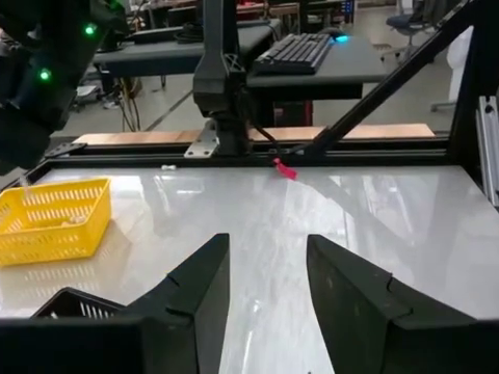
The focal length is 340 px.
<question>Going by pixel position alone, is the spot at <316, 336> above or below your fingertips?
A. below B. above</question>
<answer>A</answer>
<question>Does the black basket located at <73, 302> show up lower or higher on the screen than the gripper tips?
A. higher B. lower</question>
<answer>B</answer>
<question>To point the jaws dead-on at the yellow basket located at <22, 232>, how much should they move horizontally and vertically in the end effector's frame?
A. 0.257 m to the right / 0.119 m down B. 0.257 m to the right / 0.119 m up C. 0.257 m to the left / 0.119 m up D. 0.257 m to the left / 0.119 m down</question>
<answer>D</answer>
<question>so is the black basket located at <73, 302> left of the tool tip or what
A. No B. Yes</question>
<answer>B</answer>
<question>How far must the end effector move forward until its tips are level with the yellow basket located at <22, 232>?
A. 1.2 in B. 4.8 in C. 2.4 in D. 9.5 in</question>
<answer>D</answer>
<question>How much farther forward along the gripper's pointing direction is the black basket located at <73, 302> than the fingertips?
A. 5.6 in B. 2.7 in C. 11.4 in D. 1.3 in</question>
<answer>A</answer>
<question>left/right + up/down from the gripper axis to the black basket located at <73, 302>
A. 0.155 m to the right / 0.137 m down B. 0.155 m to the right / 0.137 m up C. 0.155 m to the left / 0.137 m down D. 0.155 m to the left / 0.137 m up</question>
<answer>C</answer>
